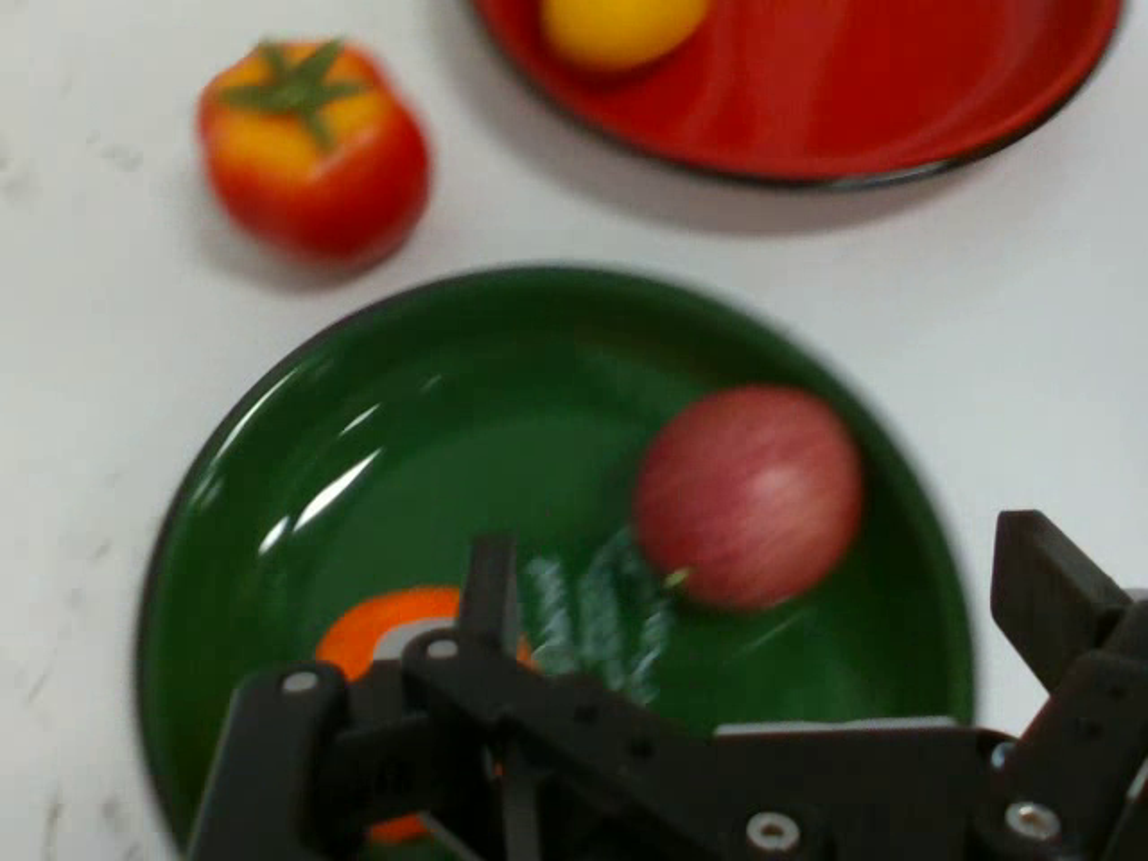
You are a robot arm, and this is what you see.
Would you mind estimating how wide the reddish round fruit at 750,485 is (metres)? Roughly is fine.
0.06 metres

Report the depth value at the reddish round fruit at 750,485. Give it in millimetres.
281 millimetres

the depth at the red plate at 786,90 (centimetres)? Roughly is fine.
39 centimetres

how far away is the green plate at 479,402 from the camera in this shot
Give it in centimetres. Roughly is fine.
34 centimetres

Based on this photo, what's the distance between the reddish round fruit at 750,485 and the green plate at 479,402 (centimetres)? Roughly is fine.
10 centimetres

